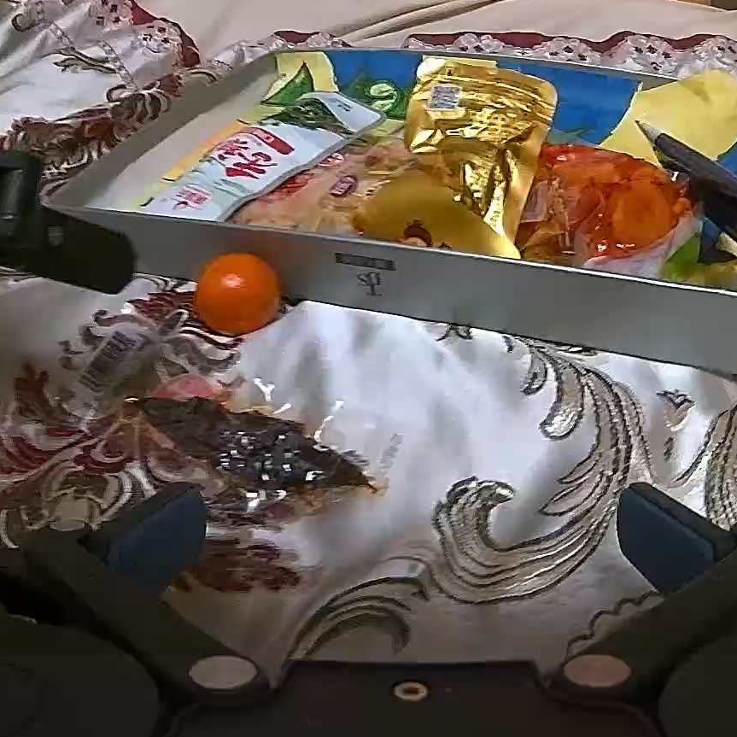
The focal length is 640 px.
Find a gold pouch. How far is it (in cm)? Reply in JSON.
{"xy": [482, 131], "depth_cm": 25.2}
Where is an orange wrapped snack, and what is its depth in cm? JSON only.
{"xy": [627, 207], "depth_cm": 20.7}
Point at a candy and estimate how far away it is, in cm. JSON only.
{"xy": [269, 450], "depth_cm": 20.4}
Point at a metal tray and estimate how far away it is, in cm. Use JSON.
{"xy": [541, 301], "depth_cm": 21.9}
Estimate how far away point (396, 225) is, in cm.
23.5
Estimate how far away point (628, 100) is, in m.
0.39
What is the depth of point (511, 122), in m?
0.25
